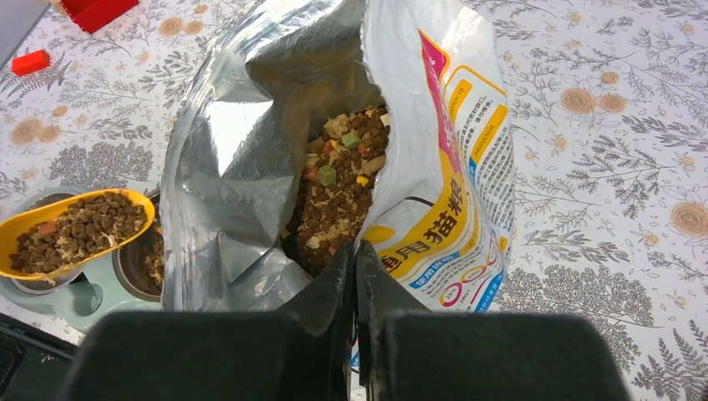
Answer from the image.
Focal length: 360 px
[request] So how much further back is pixel (66, 144) than the loaded scoop at (75, 230), then?
[reply] about 20.3 centimetres
